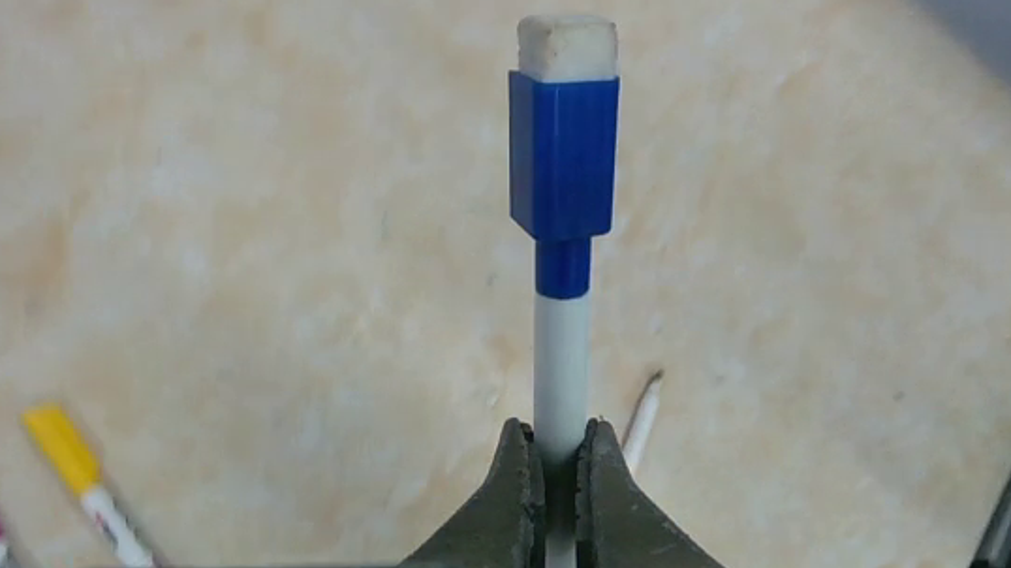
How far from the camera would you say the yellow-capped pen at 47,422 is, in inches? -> 11.4
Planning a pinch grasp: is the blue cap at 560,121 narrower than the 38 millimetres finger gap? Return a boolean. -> True
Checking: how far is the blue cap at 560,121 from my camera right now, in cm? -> 10.0
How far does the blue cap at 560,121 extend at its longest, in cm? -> 3.2
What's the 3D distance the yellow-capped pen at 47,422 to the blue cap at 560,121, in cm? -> 28.6
